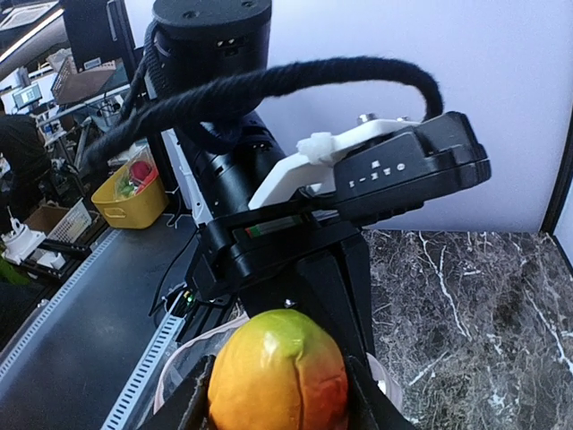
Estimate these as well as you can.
How far apart are the point at x=412, y=134 and the point at x=26, y=353 in real space, point to point (cm)? A rough figure will do. Tell me briefly.

Roughly 81cm in a straight line.

What depth does the camera see the point at x=193, y=418 at (cm)? A rough figure will do. Tell me briefly.

Around 7cm.

Say how far the point at x=157, y=312 is from the point at x=61, y=167. Use cm. A rough figure will do. Answer in a sentence.

That's roughly 306cm.

What's the depth of the point at x=61, y=167 in this frame (cm)? A rough figure will do. Tell me briefly.

Looks like 270cm.

Say the depth of the point at x=354, y=12. Use cm. A rough figure will do. Tell me briefly.

Approximately 47cm.

